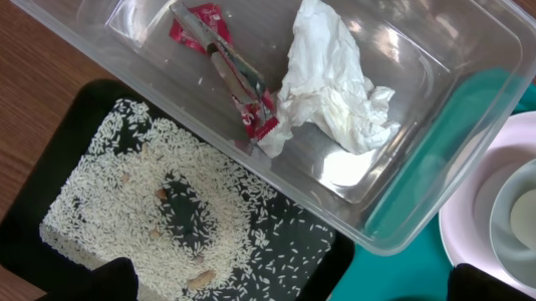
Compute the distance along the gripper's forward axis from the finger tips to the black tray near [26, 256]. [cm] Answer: Something like 16.8 centimetres.
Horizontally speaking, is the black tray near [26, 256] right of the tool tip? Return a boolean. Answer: false
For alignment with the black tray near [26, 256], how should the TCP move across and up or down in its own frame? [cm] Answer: You'd move 25.9 centimetres left and 14.8 centimetres down.
